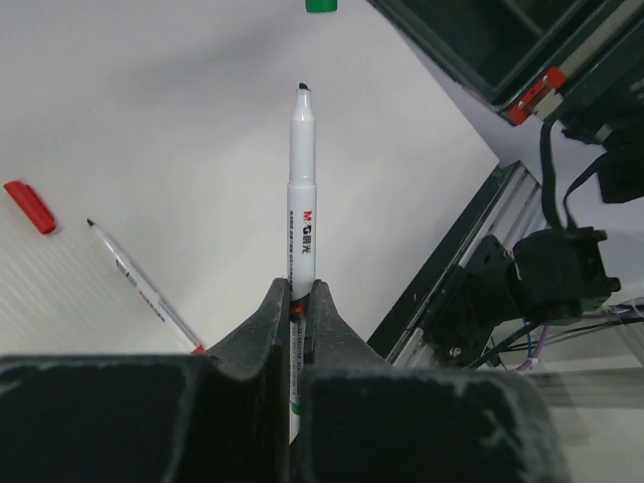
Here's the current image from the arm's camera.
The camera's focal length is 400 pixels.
Input: How far away does the silver-grey pen at pixel <302, 171> sit from the point where this was shot?
(A) 121 mm (B) 56 mm
Output: (A)
Input: what depth is the uncapped red-tipped pen at pixel <141, 287> at
(A) 859 mm (B) 505 mm (C) 297 mm (D) 174 mm
Output: (C)
Input: Check whether the distance from the camera to point <197, 67> is below 200 mm.
(A) No (B) Yes
Output: (A)
Input: Estimate, in the real 3D scene, the distance from the uncapped red-tipped pen at pixel <141, 287> to the red cap at pixel <28, 206>.
(A) 66 mm (B) 94 mm
Output: (B)
Input: Along the viewing direction, how far away is point <509, 101>?
(A) 32 mm (B) 16 mm (C) 132 mm (D) 65 mm
Output: (C)
